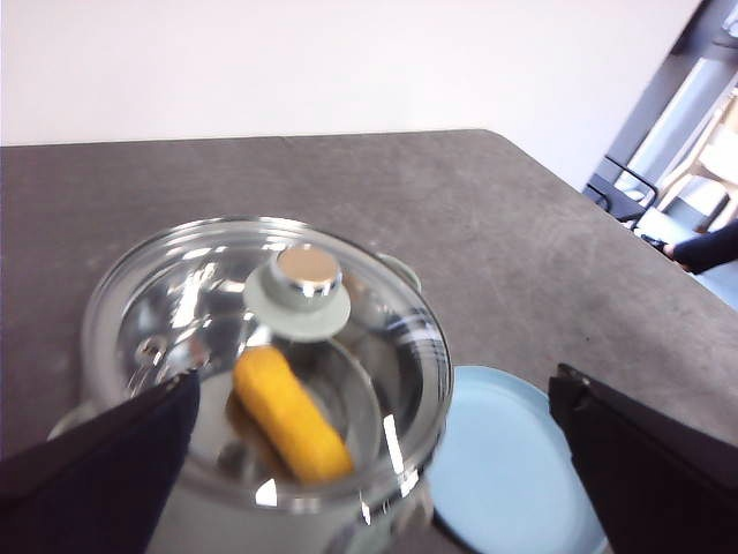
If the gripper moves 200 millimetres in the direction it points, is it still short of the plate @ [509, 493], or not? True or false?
true

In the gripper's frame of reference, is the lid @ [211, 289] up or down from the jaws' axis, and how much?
7.8 centimetres down

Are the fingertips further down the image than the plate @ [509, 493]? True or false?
false

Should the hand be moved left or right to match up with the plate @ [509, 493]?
right

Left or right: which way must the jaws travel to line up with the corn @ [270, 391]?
left

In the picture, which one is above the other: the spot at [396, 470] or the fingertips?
the fingertips

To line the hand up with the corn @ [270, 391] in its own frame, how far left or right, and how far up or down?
8.0 centimetres to the left; 14.5 centimetres down

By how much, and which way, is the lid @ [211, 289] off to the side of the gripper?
12.8 centimetres to the left

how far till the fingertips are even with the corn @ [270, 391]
22.1 centimetres

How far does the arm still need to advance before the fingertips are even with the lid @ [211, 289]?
26.2 centimetres

